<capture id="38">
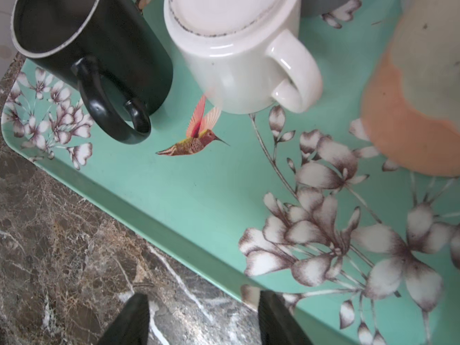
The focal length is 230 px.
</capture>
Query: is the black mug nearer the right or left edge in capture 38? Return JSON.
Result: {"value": "left"}
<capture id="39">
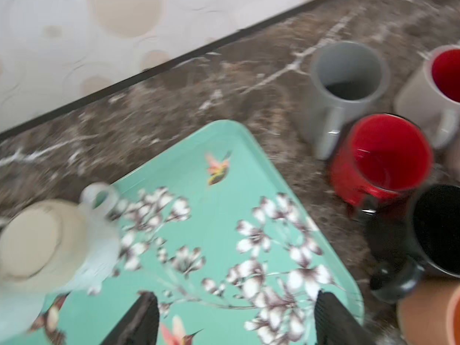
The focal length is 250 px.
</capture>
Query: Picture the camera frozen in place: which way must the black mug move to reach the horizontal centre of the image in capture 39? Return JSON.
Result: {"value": "left"}
